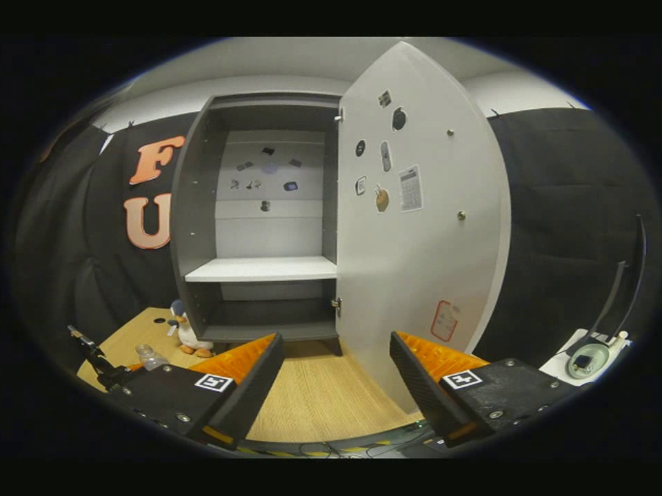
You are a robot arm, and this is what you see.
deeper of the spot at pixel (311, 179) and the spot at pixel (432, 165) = The spot at pixel (311, 179)
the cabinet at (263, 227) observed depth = 32.4 inches
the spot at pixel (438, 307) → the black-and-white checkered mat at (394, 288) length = Can't see any black-and-white checkered mat
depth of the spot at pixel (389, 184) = 11.2 inches
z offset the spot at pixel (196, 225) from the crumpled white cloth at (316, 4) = Not in frame
